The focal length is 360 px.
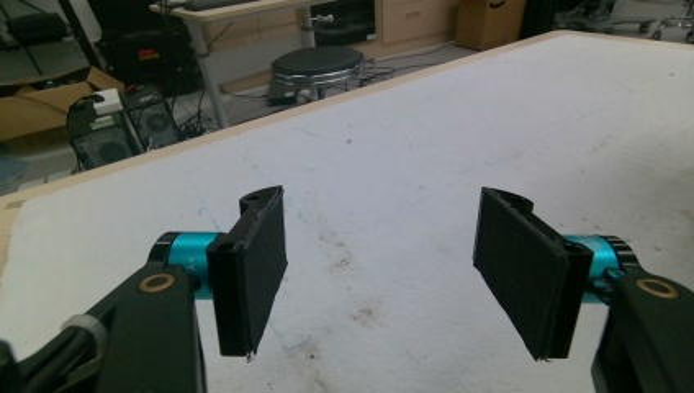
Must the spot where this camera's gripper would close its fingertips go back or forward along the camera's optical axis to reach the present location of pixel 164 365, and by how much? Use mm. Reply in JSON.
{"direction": "back", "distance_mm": 65}

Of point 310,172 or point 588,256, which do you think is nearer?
point 588,256

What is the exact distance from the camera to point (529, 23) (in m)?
1.315

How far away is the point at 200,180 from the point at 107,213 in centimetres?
7.4

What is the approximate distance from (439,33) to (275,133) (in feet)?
10.084

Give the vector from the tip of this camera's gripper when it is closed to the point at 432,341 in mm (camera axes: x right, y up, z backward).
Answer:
(32, -63, -58)

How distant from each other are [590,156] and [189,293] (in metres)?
0.328

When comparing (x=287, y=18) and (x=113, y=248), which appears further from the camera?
(x=287, y=18)

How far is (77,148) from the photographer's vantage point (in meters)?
1.154

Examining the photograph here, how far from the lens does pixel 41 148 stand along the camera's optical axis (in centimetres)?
185.4

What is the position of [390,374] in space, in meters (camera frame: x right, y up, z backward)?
(0.019, -0.080, -0.160)

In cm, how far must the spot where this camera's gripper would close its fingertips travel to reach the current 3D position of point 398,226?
12.9

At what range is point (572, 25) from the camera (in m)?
3.062

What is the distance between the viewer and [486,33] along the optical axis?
276.8cm

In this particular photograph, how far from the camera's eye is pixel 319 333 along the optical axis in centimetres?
17.9

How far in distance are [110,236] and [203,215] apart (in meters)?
0.066

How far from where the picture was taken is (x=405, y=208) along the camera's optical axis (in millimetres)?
256

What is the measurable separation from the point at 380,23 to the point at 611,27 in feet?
6.580

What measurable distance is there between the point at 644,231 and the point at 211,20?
1.303 meters

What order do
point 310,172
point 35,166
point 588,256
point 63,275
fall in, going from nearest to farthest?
point 588,256
point 63,275
point 310,172
point 35,166

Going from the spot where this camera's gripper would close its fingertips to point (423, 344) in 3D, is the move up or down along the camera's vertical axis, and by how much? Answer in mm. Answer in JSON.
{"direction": "down", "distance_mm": 64}

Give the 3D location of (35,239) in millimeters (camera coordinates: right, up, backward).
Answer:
(-230, -32, -259)

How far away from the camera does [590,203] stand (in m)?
0.244

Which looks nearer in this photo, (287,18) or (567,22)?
(287,18)

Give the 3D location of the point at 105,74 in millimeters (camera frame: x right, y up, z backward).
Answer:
(-1468, 741, -2140)

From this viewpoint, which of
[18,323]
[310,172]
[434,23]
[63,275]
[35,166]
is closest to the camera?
[18,323]

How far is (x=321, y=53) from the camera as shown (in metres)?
1.246
